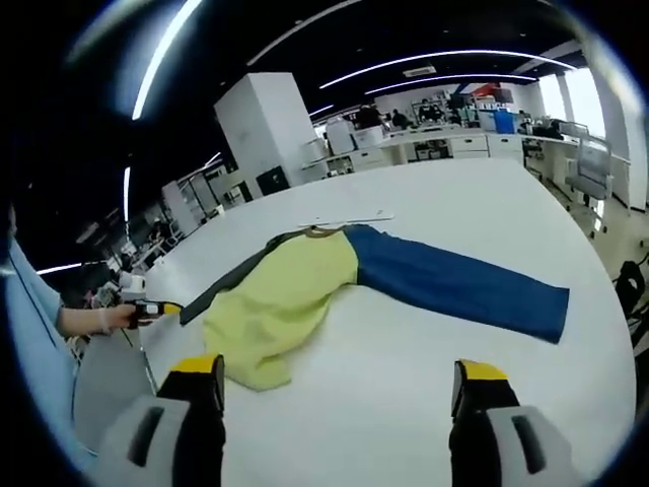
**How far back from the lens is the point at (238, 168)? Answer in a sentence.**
The distance between the lens and the point at (238, 168) is 319.9 cm.

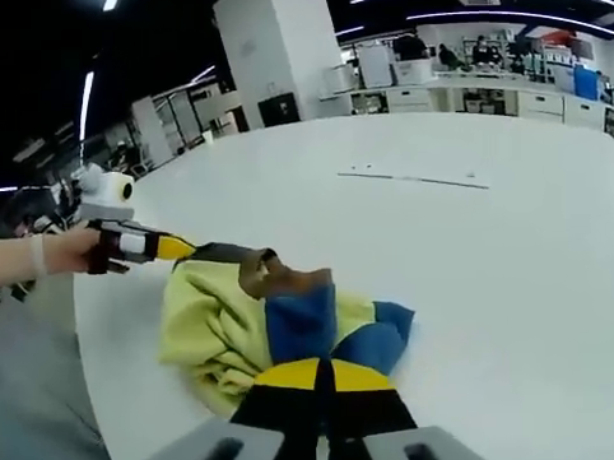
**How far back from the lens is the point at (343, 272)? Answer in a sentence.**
The distance between the lens and the point at (343, 272) is 29.2 cm.

